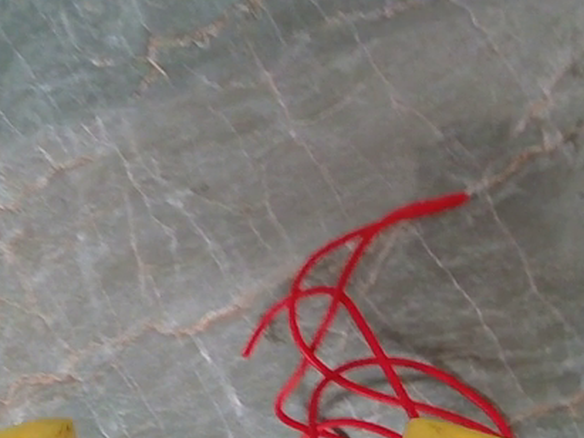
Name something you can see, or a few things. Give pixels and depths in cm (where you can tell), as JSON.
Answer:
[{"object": "table", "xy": [61, 184], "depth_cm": 15.3}, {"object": "red cable", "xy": [353, 369]}]

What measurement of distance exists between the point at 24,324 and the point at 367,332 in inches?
4.24

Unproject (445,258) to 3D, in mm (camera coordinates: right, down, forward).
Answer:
(33, 9, 125)

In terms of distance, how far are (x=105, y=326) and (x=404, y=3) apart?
11.3 cm

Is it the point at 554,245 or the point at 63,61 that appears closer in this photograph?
the point at 554,245

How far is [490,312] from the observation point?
12.3 centimetres

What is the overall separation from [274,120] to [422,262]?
0.047 metres

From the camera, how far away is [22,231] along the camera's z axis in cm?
15.9

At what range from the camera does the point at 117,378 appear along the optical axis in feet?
0.503

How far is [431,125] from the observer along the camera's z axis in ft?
0.405

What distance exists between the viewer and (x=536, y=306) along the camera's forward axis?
0.120 metres

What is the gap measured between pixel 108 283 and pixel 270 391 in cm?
5.4

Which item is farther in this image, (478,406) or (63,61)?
(63,61)

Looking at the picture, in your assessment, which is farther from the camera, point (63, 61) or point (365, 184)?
point (63, 61)

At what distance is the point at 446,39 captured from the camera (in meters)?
0.121

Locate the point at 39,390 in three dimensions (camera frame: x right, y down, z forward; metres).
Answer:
(-0.078, 0.053, 0.162)

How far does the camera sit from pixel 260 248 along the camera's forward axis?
13.7 cm

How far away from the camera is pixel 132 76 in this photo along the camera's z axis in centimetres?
14.4
